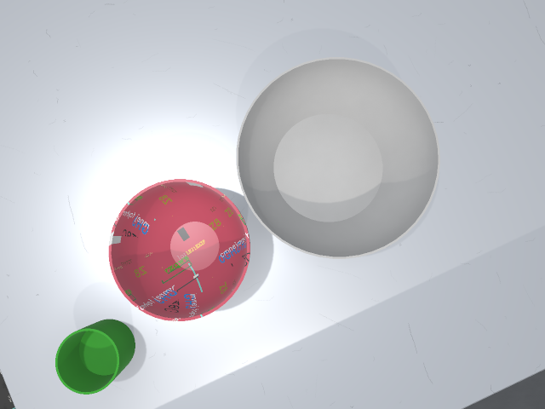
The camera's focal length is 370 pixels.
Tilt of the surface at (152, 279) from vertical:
35°
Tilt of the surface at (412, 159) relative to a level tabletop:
60°
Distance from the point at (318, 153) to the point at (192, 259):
15.6 centimetres
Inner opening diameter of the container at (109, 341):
5.0 centimetres
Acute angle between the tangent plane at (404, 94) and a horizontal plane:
78°
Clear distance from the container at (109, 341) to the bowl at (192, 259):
4.1 centimetres
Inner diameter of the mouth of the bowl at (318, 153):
16.0 centimetres
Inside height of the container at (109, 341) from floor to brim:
3.2 centimetres
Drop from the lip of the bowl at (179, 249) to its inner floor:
5.8 centimetres
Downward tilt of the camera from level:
86°
